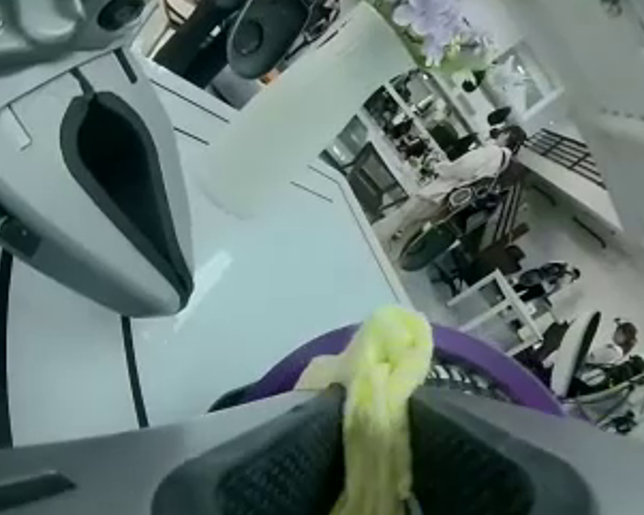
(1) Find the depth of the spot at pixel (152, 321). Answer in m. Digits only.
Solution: 0.22
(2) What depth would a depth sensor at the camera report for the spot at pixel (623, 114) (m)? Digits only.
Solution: 2.25
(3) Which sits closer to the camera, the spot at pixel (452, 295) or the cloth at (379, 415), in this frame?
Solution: cloth at (379, 415)
